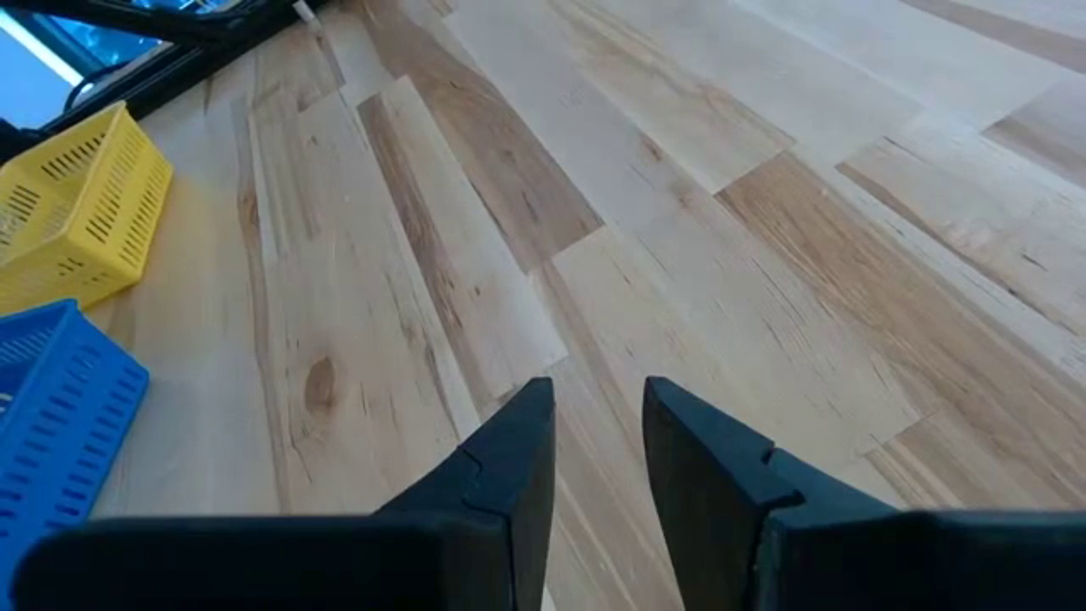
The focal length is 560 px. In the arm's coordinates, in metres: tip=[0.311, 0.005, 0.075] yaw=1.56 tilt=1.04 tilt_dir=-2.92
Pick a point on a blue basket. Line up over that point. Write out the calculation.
Blue basket: at (73, 382)
Spot straight below the gripper: (687, 517)
Error right in the picture ≈ -0.274 m
Error up in the picture ≈ 0.078 m
Picture right, in the arm's axes = (cos(yaw), sin(yaw)) = (cos(1.56), sin(1.56)) = (0.011, 1.000)
Picture up, in the arm's axes = (-sin(yaw), cos(yaw)) = (-1.000, 0.011)
Move = error right · picture right + error up · picture up = -0.274 · (0.011, 1.000) + 0.078 · (-1.000, 0.011) = (-0.081, -0.273) m
Goal = tip + move = (0.311, 0.005) + (-0.081, -0.273) = (0.230, -0.268) m
Distance to move = √((-0.081)² + (-0.273)²) = 0.285 m
Lined up already (within 0.02 m)? 0.285 ≥ 0.02, so no
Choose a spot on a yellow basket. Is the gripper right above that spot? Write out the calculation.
Yellow basket: at (85, 185)
Spot straight below the gripper: (687, 517)
Error right in the picture ≈ -0.336 m
Error up in the picture ≈ 0.220 m
Picture right, in the arm's axes = (cos(yaw), sin(yaw)) = (cos(1.56), sin(1.56)) = (0.011, 1.000)
Picture up, in the arm's axes = (-sin(yaw), cos(yaw)) = (-1.000, 0.011)
Move = error right · picture right + error up · picture up = -0.336 · (0.011, 1.000) + 0.220 · (-1.000, 0.011) = (-0.224, -0.334) m
Goal = tip + move = (0.311, 0.005) + (-0.224, -0.334) = (0.087, -0.329) m
Distance to move = √((-0.224)² + (-0.334)²) = 0.402 m
Lined up (within 0.02 m)? 0.402 ≥ 0.02, so no
